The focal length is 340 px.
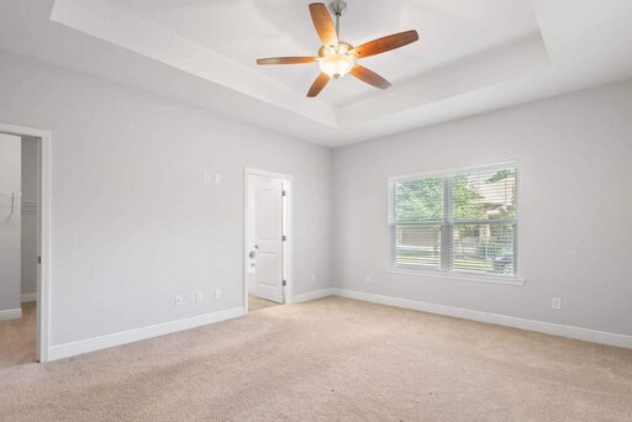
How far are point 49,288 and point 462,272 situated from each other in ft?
15.5

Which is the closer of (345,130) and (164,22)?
(164,22)

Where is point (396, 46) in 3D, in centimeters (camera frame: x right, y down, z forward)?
(61, -123, 261)

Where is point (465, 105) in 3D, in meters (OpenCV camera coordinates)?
(1.83, -1.27, 4.20)

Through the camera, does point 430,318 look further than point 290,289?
No

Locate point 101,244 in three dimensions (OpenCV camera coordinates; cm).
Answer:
(-218, 35, 345)

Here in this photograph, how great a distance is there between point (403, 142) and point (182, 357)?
13.8ft

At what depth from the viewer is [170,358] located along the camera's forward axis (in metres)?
3.14

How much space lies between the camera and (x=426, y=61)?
148 inches

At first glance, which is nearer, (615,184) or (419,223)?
(615,184)

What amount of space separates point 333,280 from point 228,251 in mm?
2305

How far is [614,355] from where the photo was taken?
3159 millimetres

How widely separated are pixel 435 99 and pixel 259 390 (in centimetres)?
358

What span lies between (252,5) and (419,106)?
90.2 inches

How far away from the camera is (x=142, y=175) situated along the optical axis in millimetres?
3789

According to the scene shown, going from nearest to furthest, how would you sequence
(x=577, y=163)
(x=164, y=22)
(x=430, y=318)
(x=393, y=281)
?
1. (x=164, y=22)
2. (x=577, y=163)
3. (x=430, y=318)
4. (x=393, y=281)

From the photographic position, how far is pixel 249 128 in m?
4.92

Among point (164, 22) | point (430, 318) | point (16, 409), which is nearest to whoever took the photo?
point (16, 409)

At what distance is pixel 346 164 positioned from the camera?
6.06 meters

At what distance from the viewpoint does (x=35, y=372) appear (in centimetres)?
281

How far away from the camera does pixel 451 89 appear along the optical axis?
392 centimetres

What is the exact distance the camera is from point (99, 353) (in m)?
3.24

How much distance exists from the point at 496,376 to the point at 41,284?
4059 millimetres
